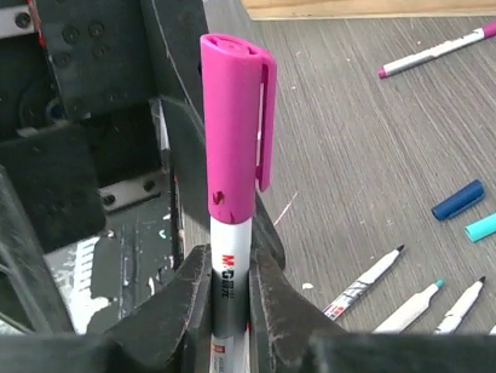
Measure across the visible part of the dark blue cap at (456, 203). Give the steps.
Real size: about 4.1 cm
Opposite edges: (436, 217), (483, 186)
Size in the image = sqrt((483 - 436)^2 + (217 - 186)^2) = 56 px
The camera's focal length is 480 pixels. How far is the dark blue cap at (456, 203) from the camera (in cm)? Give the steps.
Depth = focal length * real size / size in the image = 480 * 4.1 / 56 = 35.1 cm
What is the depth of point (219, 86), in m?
0.09
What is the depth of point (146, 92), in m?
0.20
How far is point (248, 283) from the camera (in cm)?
12.4
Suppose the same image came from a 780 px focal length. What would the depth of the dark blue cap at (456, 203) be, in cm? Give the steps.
Depth = focal length * real size / size in the image = 780 * 4.1 / 56 = 57.1 cm
